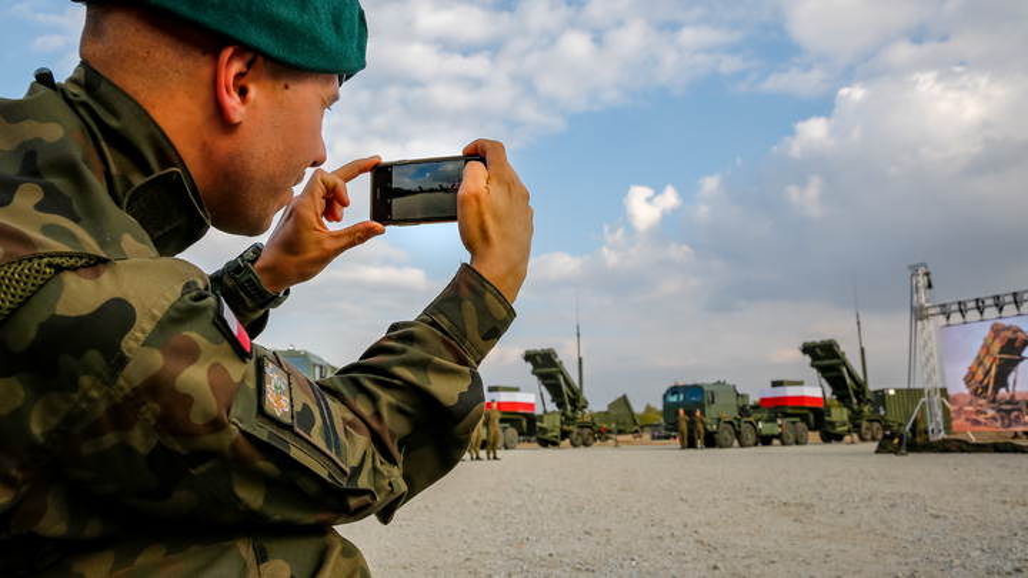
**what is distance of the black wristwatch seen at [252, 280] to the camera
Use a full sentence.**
Measured from the camera, the black wristwatch seen at [252, 280] is 93 cm away.

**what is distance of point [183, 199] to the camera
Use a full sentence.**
Measured from the camera, point [183, 199] is 72 cm away.

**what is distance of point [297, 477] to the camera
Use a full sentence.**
Measured from the camera, point [297, 477] is 64 cm away.

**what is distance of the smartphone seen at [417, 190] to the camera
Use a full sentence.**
Measured from the camera, the smartphone seen at [417, 190] is 93 cm away.

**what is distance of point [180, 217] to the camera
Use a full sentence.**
Measured from the camera, point [180, 217] is 73 cm away.

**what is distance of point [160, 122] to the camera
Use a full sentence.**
Measured from the camera, point [160, 122] is 70 cm away.

